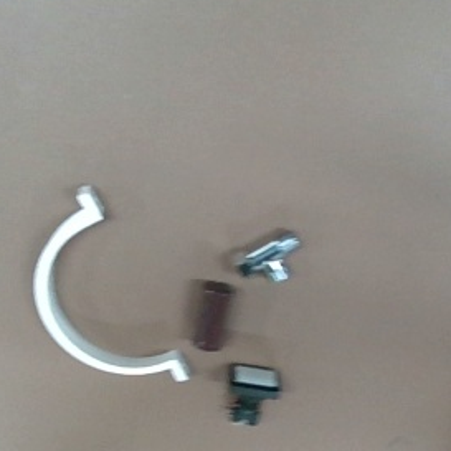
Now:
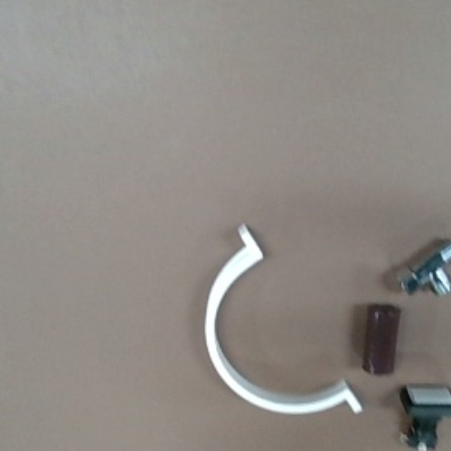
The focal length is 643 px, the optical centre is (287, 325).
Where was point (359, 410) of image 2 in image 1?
[184, 380]
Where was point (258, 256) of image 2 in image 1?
[99, 217]
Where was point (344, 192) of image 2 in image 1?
[191, 168]
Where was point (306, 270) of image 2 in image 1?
[146, 238]
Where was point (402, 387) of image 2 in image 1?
[230, 364]
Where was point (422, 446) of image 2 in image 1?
[243, 422]
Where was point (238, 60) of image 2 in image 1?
[95, 18]
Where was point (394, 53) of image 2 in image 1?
[254, 40]
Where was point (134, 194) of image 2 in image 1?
out of view
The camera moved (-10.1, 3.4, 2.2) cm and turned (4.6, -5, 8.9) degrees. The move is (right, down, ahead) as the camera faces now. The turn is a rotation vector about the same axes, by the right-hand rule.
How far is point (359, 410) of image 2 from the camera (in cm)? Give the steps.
Same point in image 1: (184, 380)
Lens distortion: small
Corrected for the turn = (184, 380) rotated by (-4.6, 5, -8.9) degrees = (254, 443)
Disparity in x = 254 - 359 = -105 px
Pixels from centre = 254 - 287 = -33 px
Depth = (focal length * move right - pixels from centre * move ahead) / disparity = (643 * (-10.1) - (-33) * 2.2) / (-105) = (-6494.3 - (-72.6)) / (-105) = -6421.7 / (-105) = 61.2 cm
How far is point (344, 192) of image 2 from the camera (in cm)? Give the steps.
Same point in image 1: (191, 168)
Lens distortion: small
Corrected for the turn = (191, 168) rotated by (-4.6, 5, -8.9) degrees = (230, 235)
Disparity in x = 230 - 344 = -114 px
Pixels from centre = 230 - 287 = -57 px
Depth = (focal length * move right - pixels from centre * move ahead) / disparity = (643 * (-10.1) - (-57) * 2.2) / (-114) = (-6494.3 - (-125.4)) / (-114) = -6368.9 / (-114) = 55.9 cm
